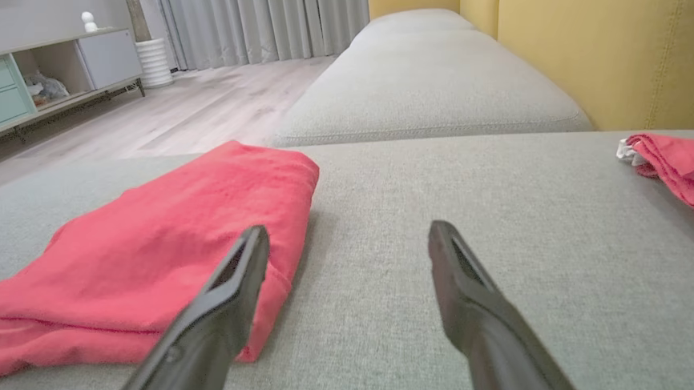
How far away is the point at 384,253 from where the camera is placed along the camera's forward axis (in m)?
0.27

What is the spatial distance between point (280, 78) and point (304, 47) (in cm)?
93.9

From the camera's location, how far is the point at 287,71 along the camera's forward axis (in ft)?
10.60

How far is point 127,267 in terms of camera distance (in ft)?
0.80

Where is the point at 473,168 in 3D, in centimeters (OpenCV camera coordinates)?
(11.6, -2.4, 36.6)

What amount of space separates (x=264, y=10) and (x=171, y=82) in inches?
42.27

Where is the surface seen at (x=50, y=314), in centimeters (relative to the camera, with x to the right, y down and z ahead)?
(-17.8, 7.2, 23.0)

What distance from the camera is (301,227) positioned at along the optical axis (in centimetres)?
26.7

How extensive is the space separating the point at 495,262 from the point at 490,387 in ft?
0.64

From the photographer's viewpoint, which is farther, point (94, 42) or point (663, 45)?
point (94, 42)

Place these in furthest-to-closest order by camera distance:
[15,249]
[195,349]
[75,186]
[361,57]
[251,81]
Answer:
[251,81] → [361,57] → [75,186] → [15,249] → [195,349]

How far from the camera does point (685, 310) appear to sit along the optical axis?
20.4cm

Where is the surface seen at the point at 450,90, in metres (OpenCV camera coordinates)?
(0.185, -0.187, 0.712)

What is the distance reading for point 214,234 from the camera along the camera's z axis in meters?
0.24

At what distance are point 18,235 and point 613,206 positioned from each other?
520mm

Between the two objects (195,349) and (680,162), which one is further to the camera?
(680,162)

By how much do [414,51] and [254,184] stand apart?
0.94 m

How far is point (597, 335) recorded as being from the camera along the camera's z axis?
19.8cm

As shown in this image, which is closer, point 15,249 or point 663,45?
point 15,249

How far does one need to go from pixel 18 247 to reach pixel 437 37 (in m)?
1.27

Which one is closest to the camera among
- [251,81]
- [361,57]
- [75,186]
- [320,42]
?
[75,186]

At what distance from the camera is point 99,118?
8.248 feet

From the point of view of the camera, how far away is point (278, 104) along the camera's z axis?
7.482ft
